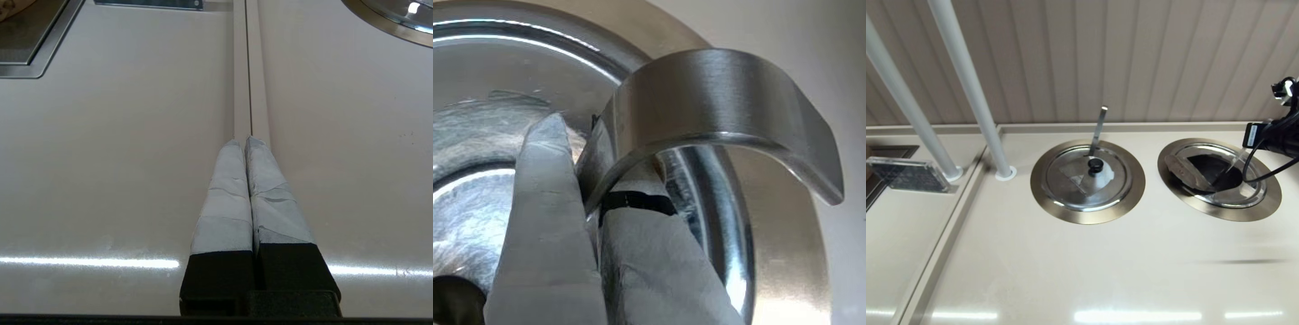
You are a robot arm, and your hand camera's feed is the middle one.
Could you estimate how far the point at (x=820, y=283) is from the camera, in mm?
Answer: 257 millimetres
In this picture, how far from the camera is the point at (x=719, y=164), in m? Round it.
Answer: 0.26 metres
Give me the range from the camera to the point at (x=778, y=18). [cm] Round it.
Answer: 29 centimetres
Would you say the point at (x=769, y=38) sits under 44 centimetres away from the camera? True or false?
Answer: true
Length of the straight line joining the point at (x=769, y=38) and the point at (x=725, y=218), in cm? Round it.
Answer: 10 centimetres
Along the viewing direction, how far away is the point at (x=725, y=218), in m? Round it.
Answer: 0.25 metres
